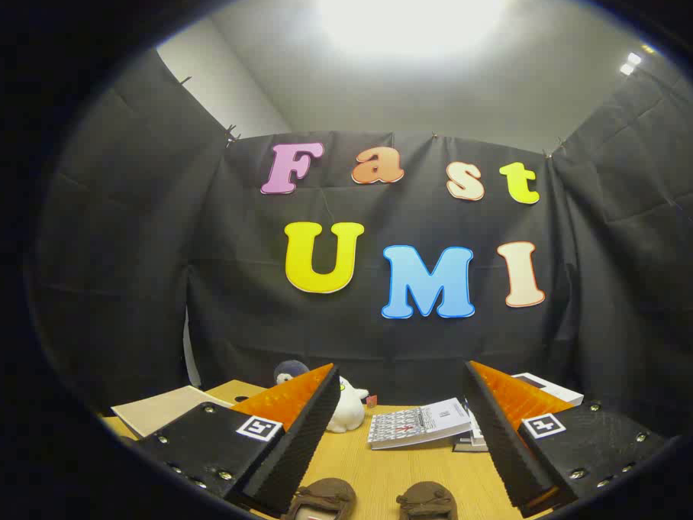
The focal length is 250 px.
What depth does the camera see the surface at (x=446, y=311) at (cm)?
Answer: 84.0cm
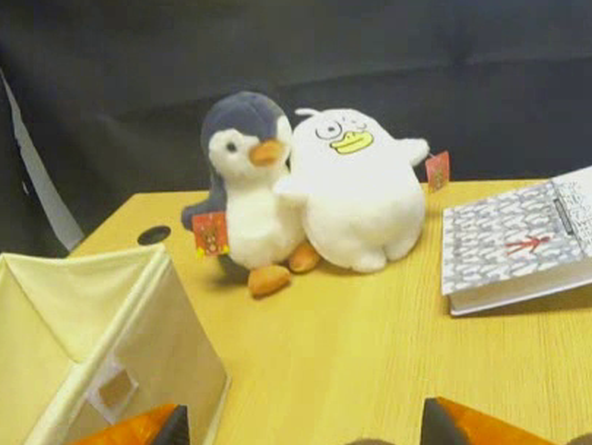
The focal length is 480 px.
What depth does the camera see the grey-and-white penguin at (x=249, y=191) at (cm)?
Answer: 50.9cm
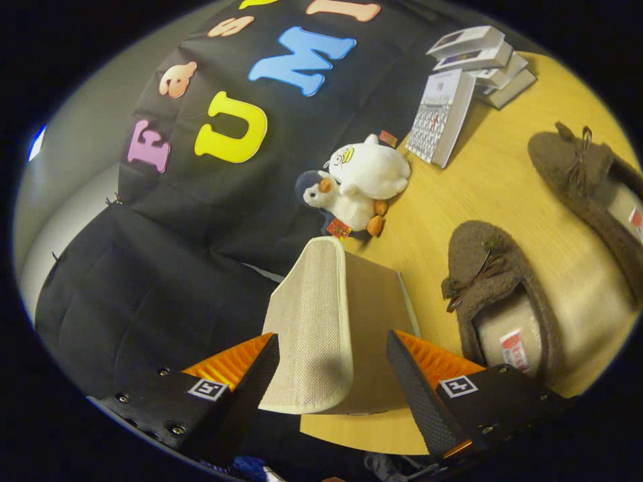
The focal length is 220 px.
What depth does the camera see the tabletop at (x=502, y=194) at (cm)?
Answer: 22.6cm
